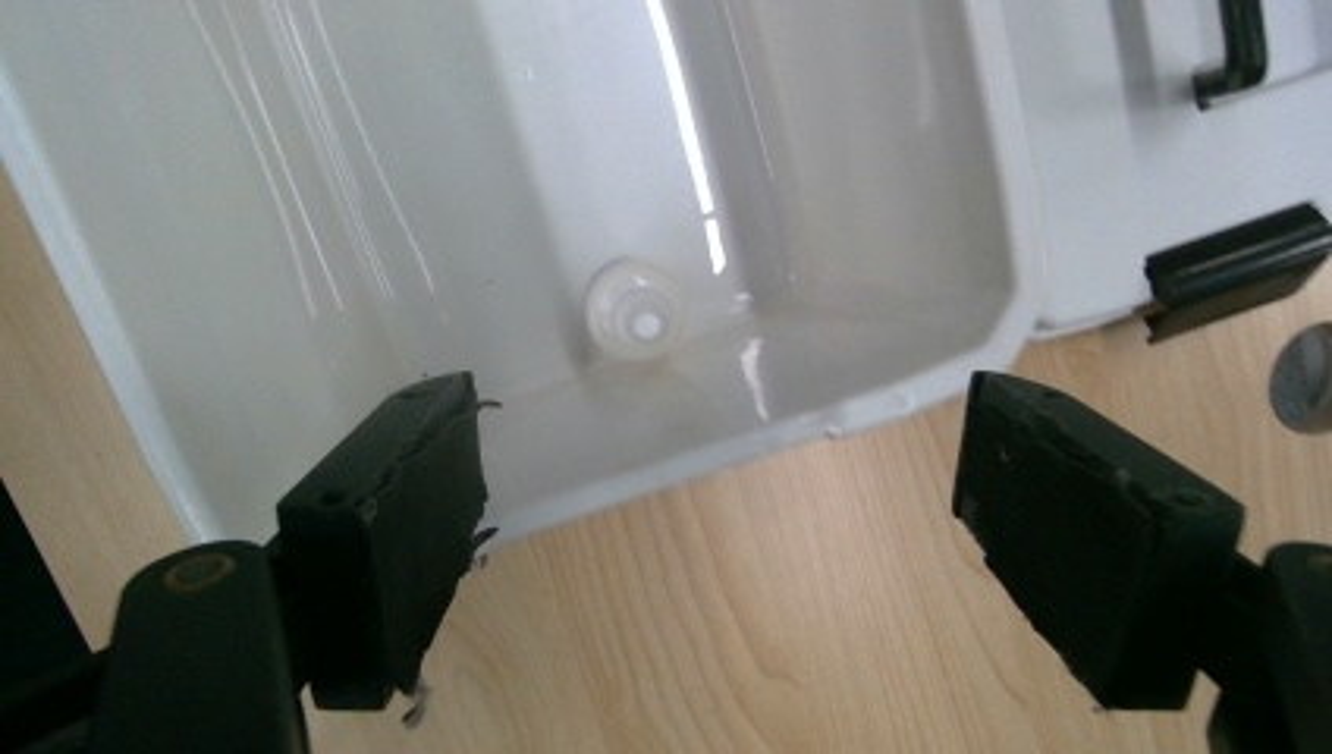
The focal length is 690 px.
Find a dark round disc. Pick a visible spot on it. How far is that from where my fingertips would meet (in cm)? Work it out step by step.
Where the fingertips would meet: at (718, 416), depth ~ 11.2 cm
Dark round disc: at (1305, 378), depth ~ 29.0 cm
Ahead = object depth - fingertip depth = 29.0 - 11.2 = 17.8 cm
Right of the fingertips ~ 26.5 cm
Down from the fingertips ~ -0.6 cm
Total distance = sqrt(ahead**2 + right**2 + down**2) = sqrt(17.8**2 + 26.5**2 + (-0.6)**2) = 31.9 cm
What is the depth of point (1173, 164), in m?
0.238
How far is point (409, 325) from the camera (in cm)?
24.8
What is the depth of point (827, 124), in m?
0.233
